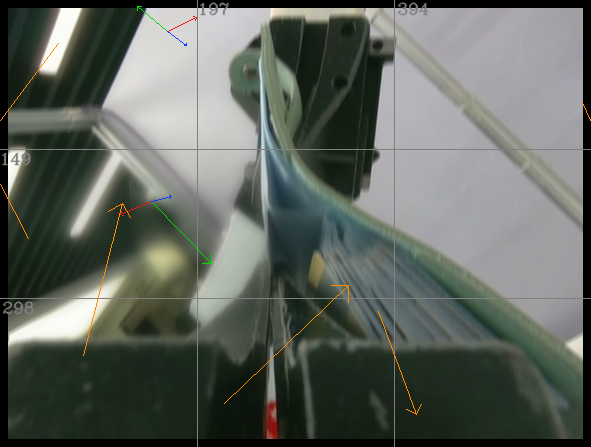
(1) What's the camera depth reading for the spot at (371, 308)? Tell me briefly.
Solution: The depth is 0.13 meters.
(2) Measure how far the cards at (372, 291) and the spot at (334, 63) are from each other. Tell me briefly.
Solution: Best guess: 0.13 meters.
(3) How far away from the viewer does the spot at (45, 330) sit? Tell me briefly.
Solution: The spot at (45, 330) sits about 3.69 meters away.
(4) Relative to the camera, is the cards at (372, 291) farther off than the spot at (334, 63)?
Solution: nope
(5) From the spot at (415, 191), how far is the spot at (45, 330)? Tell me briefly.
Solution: Close to 4.20 meters.
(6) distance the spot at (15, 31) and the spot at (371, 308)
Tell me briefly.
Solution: Looks like 2.47 meters.
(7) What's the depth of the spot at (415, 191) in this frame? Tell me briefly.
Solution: 0.66 meters from the camera.
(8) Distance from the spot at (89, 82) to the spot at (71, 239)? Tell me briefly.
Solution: ~1.72 meters
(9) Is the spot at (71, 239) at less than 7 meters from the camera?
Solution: yep
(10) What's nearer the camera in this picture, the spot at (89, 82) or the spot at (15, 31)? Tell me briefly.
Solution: Should be the spot at (15, 31).
